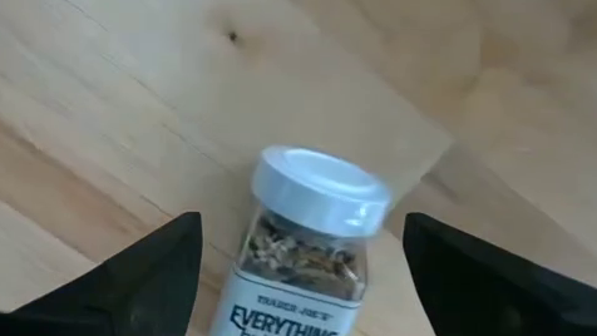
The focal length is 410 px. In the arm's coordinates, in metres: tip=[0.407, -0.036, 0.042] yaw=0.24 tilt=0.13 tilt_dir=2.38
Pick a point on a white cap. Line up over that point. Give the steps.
White cap: at (311, 187)
Where the gripper would land: (303, 205)
Gap right in the picture ≈ 0.002 m
Gap up in the picture ≈ 0.006 m
Picture right, in the arm's axes = (cos(yaw), sin(yaw)) = (cos(0.24), sin(0.24)) = (0.971, 0.238)
Picture up, in the arm's axes = (-sin(yaw), cos(yaw)) = (-0.238, 0.971)
Move = gap right × picture right + gap up × picture up = 0.002 × (0.971, 0.238) + 0.006 × (-0.238, 0.971) = (0.001, 0.006) m
Target = tip + move = (0.407, -0.036) + (0.001, 0.006) = (0.408, -0.030) m
Length of the move = √(0.001² + 0.006²) = 0.006 m
Already lined up (within 0.02 m)? 0.006 < 0.02, so yes
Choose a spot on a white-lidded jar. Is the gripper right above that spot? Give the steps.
White-lidded jar: at (291, 296)
Where the gripper would land: (303, 205)
Gap right in the picture ≈ -0.003 m
Gap up in the picture ≈ -0.026 m
Picture right, in the arm's axes = (cos(yaw), sin(yaw)) = (cos(0.24), sin(0.24)) = (0.971, 0.238)
Picture up, in the arm's axes = (-sin(yaw), cos(yaw)) = (-0.238, 0.971)
Move = gap right × picture right + gap up × picture up = -0.003 × (0.971, 0.238) + (-0.026) × (-0.238, 0.971) = (0.003, -0.026) m
Target = tip + move = (0.407, -0.036) + (0.003, -0.026) = (0.410, -0.062) m
Length of the move = √(0.003² + (-0.026)²) = 0.026 m
Lined up (within 0.02 m)? 0.026 ≥ 0.02, so no
